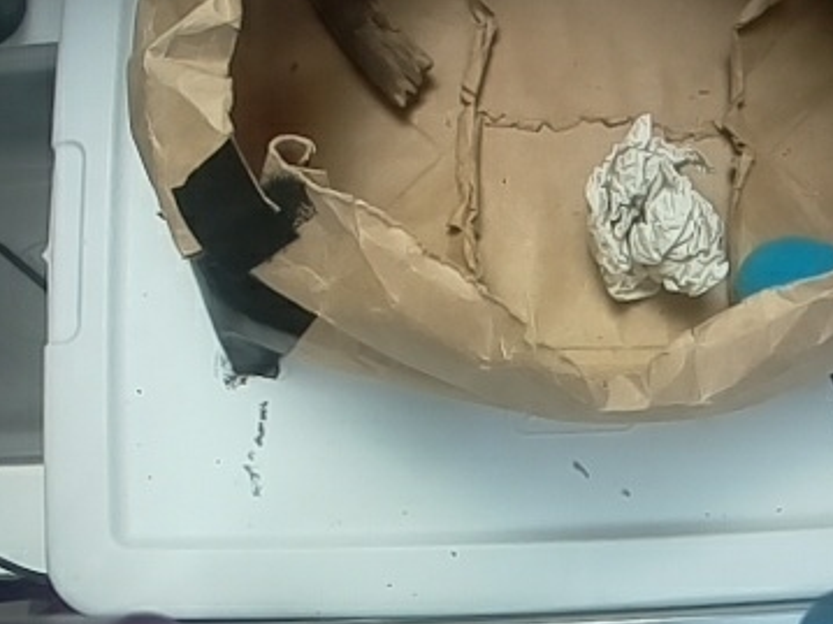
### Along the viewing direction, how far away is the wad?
10.5 inches from the camera.

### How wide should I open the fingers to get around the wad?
roughly 1.6 inches

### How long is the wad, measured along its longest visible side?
It measures roughly 2.4 inches.

